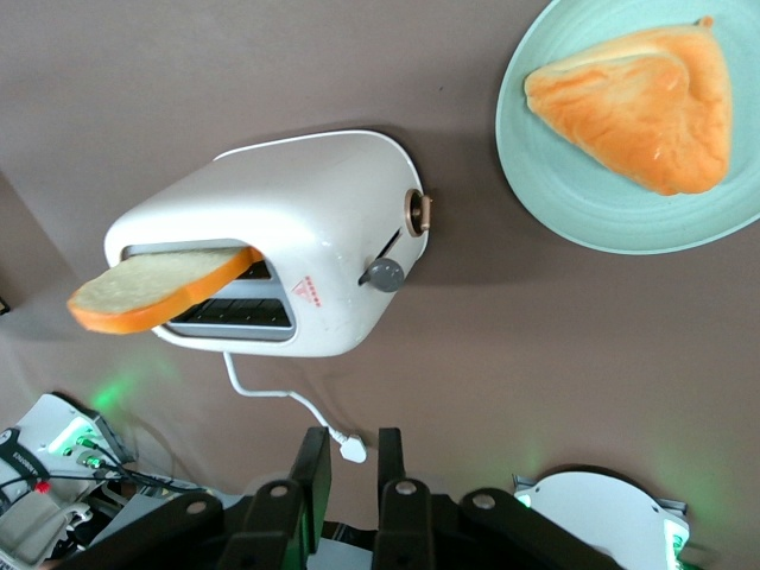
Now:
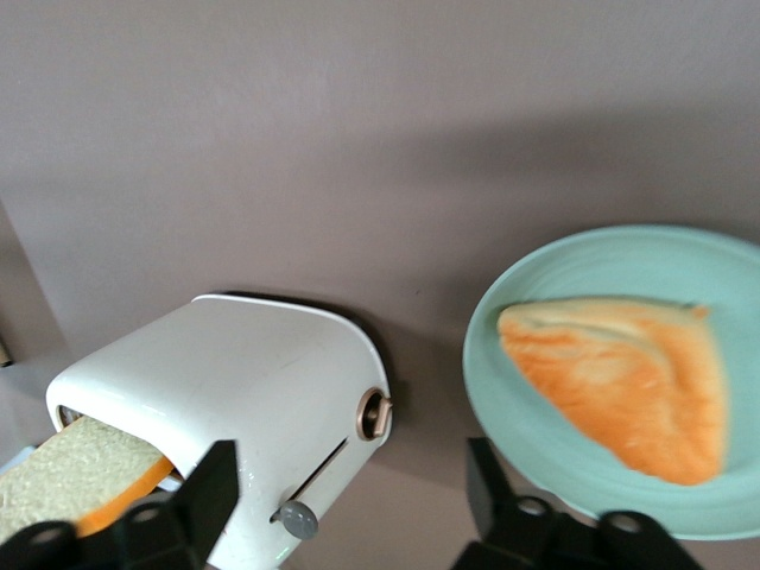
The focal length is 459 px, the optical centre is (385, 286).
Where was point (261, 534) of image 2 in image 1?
[353, 297]
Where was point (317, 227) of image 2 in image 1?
[334, 47]
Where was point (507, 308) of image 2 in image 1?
[531, 73]
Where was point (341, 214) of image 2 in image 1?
[358, 25]
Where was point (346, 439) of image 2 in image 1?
[399, 230]
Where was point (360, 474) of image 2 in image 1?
[398, 302]
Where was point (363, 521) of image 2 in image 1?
[405, 350]
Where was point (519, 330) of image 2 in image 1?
[548, 82]
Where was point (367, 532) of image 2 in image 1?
[410, 360]
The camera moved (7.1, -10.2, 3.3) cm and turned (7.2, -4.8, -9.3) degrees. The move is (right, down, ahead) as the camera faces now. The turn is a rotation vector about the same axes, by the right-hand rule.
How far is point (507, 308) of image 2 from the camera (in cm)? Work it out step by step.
Match in image 1: (531, 73)
Lens distortion: small
Corrected for the turn = (531, 73) rotated by (-7.2, 4.8, 9.3) degrees = (595, 162)
Disparity in y = 162 - 308 = -146 px
Pixels from centre = 162 - 286 = -124 px
Depth = (focal length * move down - pixels from centre * move ahead) / disparity = (459 * (-10.2) - (-124) * 3.3) / (-146) = (-4681.8 - (-409.2)) / (-146) = -4272.6 / (-146) = 29.3 cm
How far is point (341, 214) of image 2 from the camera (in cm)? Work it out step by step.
Match in image 1: (358, 25)
Lens distortion: small
Corrected for the turn = (358, 25) rotated by (-7.2, 4.8, 9.3) degrees = (432, 98)
Disparity in y = 98 - 214 = -116 px
Pixels from centre = 98 - 286 = -188 px
Depth = (focal length * move down - pixels from centre * move ahead) / disparity = (459 * (-10.2) - (-188) * 3.3) / (-116) = (-4681.8 - (-620.4)) / (-116) = -4061.4 / (-116) = 35.0 cm
